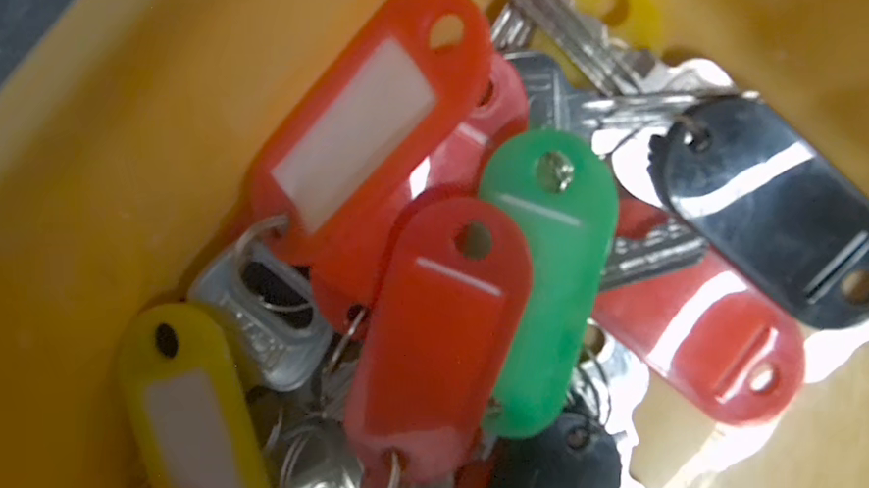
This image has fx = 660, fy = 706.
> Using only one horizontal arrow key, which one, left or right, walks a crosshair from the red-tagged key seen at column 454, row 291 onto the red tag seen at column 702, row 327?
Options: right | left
right
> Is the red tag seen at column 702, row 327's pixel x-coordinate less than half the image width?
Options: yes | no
no
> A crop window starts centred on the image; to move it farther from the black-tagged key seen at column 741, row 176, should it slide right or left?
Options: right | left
left
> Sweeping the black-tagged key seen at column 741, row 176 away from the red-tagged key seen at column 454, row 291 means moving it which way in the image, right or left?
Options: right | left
right
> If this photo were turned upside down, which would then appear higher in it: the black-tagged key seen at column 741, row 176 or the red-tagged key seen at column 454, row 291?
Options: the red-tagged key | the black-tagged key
the red-tagged key
